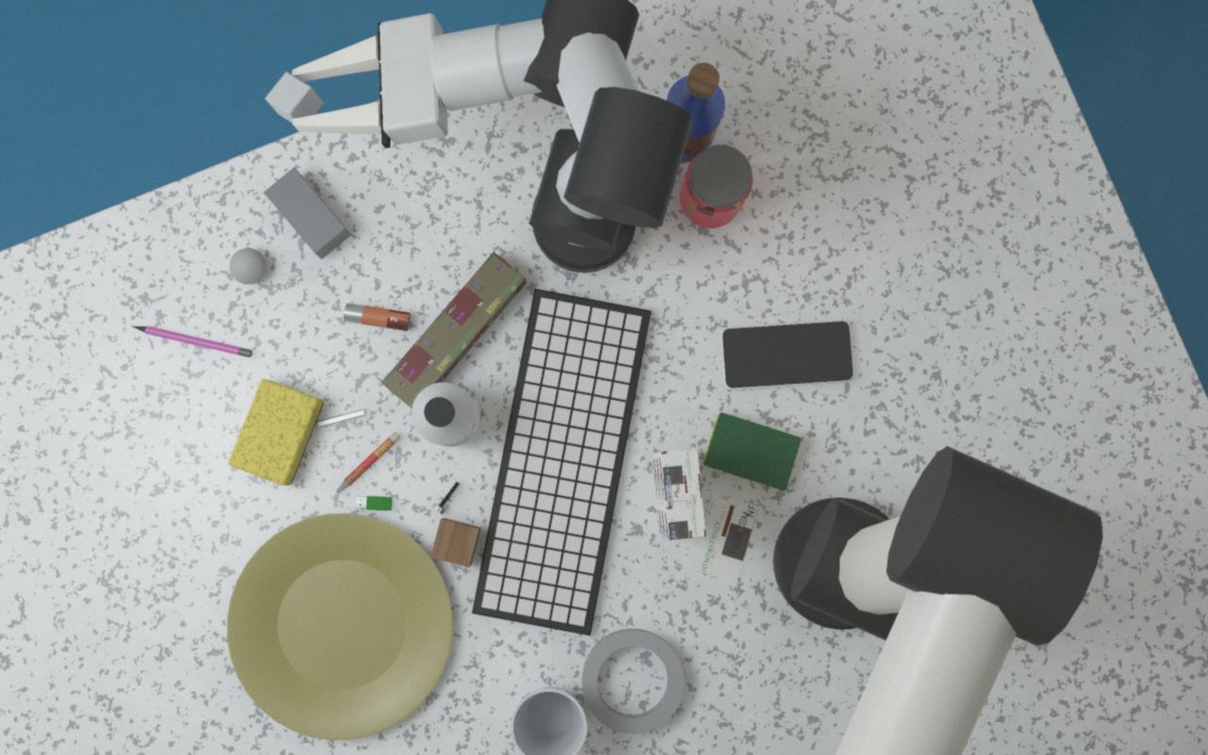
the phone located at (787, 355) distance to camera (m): 1.6
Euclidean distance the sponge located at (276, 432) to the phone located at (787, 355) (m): 0.6
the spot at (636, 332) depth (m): 1.6
